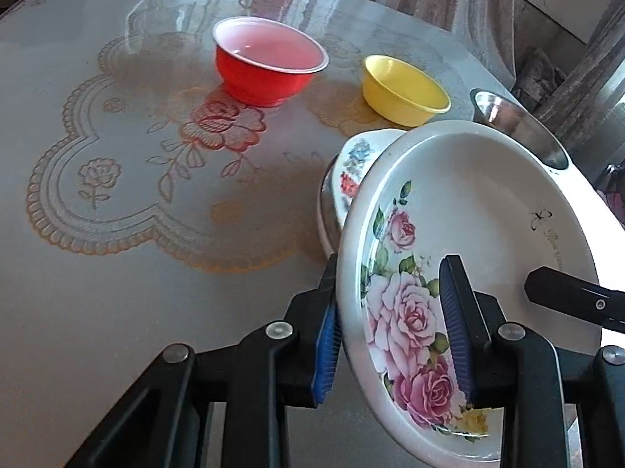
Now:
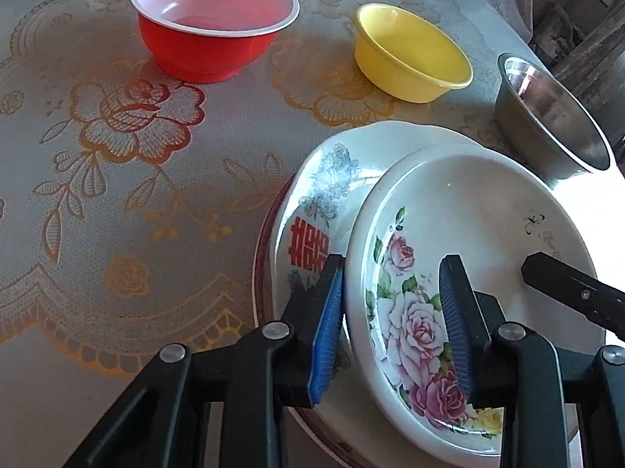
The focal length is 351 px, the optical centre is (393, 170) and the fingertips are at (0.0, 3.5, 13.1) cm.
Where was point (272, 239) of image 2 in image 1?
[322, 195]
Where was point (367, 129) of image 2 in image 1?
[379, 132]
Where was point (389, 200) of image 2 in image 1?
[395, 171]
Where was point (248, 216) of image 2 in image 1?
[305, 183]
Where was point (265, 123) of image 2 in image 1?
[308, 134]
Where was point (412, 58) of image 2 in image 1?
[405, 93]
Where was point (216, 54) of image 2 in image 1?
[274, 84]
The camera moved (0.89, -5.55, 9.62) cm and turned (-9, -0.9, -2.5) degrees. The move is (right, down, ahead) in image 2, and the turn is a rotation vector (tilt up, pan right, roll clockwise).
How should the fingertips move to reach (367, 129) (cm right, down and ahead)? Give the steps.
In image 1: (379, 132)
Lens distortion: small
Corrected for the turn = (379, 132) rotated by (9, 0.9, 2.5) degrees = (387, 74)
Parallax in y = 74 − 129 = -55 px
Pixels from centre = 74 − 170 = -96 px
Depth = (focal length × move down − pixels from centre × move ahead) / parallax = (351 × (-5.55) − (-96) × 9.62) / (-55) = (-1948.05 − (-923.52)) / (-55) = -1024.53 / (-55) = 18.6 cm
Right of the camera = (x − centre x) × depth / focal length = (367 − 393) × 18.6 / 351 = -1.4 cm
Down from the camera = (y − centre y) × depth / focal length = (129 − 170) × 18.6 / 351 = -2.2 cm
Offset = (right, down, depth) − fingertips = (-1.4, -2.2, 18.6) − (0.0, 3.5, 13.1) = (-1.4, -5.7, 5.5) cm
Between the fingers? no
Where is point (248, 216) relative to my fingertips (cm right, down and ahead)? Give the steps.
In image 1: (305, 183)
Lens distortion: small
Corrected for the turn = (305, 183) rotated by (9, 0.9, 2.5) degrees = (311, 124)
Parallax in y = 124 − 216 = -92 px
Pixels from centre = 124 − 170 = -46 px
Depth = (focal length × move down − pixels from centre × move ahead) / parallax = (351 × (-5.55) − (-46) × 9.62) / (-92) = (-1948.05 − (-442.52)) / (-92) = -1505.53 / (-92) = 16.4 cm
Right of the camera ≈ -7.3 cm
Down from the camera ≈ 2.3 cm
Offset = (right, down, depth) − fingertips = (-7.3, 2.3, 16.4) − (0.0, 3.5, 13.1) = (-7.3, -1.2, 3.3) cm
Between the fingers? no
